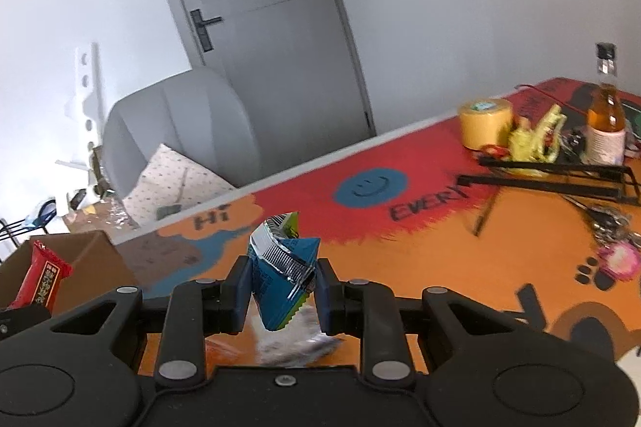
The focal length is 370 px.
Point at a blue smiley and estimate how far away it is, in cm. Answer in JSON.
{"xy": [371, 187], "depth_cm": 44.5}
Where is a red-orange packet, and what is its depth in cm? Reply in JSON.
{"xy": [44, 277], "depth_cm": 19.7}
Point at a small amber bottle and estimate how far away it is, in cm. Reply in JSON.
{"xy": [597, 139], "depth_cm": 29.1}
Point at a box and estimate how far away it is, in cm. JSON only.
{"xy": [100, 271], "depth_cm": 30.2}
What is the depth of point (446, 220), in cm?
34.1
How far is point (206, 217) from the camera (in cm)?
50.8
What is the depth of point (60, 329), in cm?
6.7
